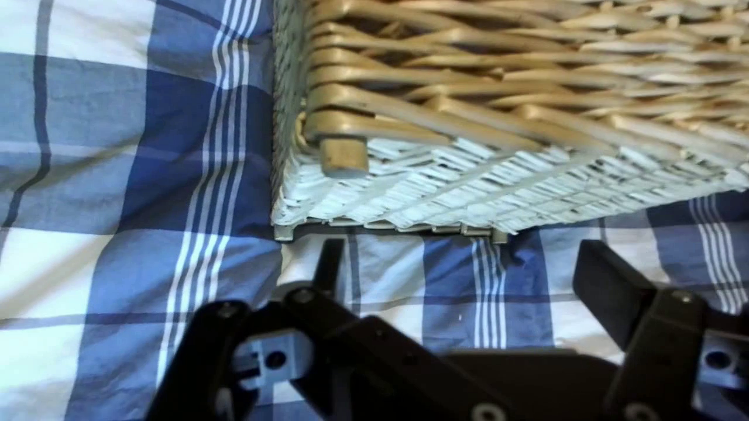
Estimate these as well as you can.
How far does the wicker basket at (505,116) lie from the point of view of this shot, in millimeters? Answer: From where the picture was taken, the wicker basket at (505,116) is about 171 millimeters away.
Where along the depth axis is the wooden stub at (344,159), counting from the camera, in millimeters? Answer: From where the picture was taken, the wooden stub at (344,159) is about 156 millimeters away.
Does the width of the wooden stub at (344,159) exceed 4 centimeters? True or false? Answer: False.
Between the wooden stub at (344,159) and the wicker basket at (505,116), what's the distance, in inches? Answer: The straight-line distance between the wooden stub at (344,159) and the wicker basket at (505,116) is 3 inches.
